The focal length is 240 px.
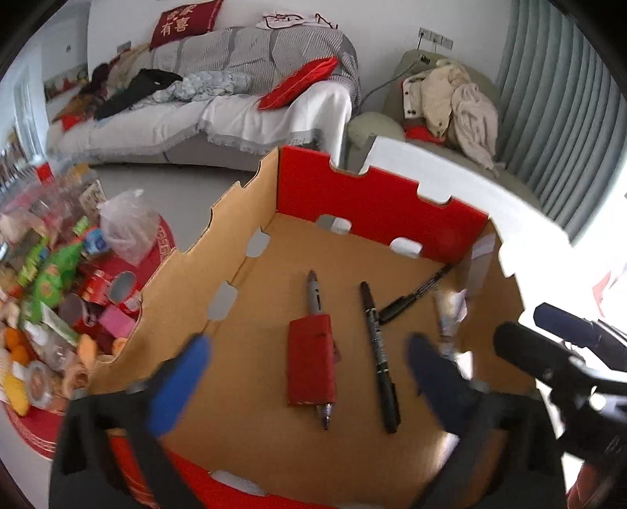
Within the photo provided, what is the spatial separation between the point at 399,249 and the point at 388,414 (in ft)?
0.612

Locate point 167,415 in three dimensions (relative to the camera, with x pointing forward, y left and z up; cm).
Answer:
(6.3, 5.0, -5.3)

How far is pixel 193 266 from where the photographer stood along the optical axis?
144 mm

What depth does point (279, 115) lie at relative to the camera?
33.65 inches

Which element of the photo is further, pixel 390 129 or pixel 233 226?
pixel 390 129

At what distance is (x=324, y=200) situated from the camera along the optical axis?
10.04 inches

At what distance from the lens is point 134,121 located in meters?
0.952

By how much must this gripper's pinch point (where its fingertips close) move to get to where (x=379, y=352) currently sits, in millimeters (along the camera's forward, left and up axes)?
(50, -59, -34)

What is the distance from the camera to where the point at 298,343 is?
17.4cm

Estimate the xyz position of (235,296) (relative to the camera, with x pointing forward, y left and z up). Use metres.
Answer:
(0.208, 0.064, -0.025)

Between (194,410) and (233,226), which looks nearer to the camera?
(194,410)

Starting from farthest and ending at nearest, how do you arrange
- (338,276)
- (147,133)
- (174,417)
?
(147,133) > (338,276) > (174,417)

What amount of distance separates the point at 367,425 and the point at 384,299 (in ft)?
0.395

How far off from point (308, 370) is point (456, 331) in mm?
161

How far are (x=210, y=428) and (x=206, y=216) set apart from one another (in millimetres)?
1014

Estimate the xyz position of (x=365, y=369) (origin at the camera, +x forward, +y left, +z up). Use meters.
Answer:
(0.177, -0.047, -0.081)

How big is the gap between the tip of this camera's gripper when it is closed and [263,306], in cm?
8.3

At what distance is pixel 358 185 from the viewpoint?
231 mm

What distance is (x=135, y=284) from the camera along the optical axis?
0.352m

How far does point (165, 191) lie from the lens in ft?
3.562

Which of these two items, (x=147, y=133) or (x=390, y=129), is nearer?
(x=390, y=129)

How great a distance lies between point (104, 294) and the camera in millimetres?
329

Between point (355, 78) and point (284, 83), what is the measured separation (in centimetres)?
60.7

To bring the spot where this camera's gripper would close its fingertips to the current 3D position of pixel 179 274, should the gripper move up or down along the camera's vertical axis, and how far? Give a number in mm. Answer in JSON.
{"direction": "up", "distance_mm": 31}

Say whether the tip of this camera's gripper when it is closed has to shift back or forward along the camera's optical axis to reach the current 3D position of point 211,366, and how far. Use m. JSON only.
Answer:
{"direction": "forward", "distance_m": 0.035}

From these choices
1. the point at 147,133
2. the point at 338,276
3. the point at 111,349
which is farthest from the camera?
the point at 147,133

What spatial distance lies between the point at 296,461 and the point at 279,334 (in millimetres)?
103
